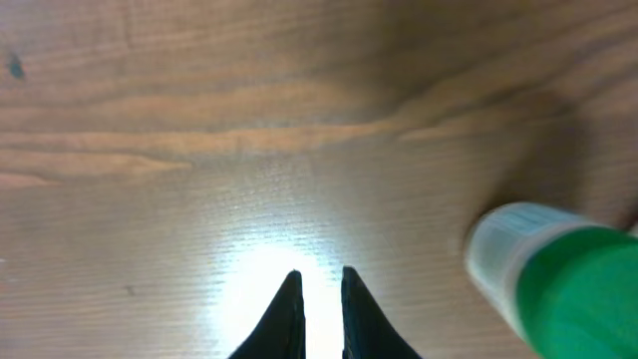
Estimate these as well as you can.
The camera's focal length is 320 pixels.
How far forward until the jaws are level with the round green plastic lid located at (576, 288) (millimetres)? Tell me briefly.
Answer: Looks like 27 mm.
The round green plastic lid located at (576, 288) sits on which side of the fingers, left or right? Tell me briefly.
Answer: Right, judging by the image.
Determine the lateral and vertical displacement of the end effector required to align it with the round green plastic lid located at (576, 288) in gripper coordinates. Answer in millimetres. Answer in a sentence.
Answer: You'd move 104 mm right and 22 mm down.
